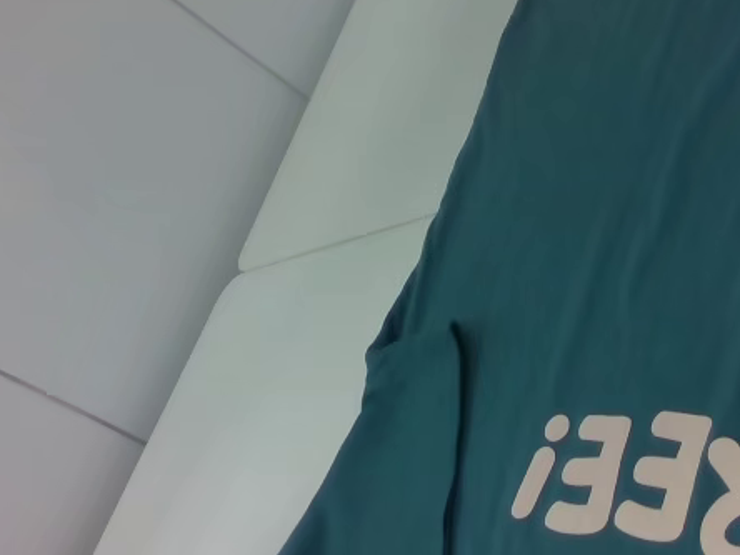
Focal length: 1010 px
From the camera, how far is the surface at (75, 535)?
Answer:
88.1 centimetres.
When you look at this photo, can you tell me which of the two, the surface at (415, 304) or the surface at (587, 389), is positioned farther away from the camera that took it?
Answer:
The surface at (415, 304).
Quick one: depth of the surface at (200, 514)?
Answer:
72.5 centimetres.
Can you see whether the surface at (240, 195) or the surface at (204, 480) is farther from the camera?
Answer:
The surface at (240, 195).
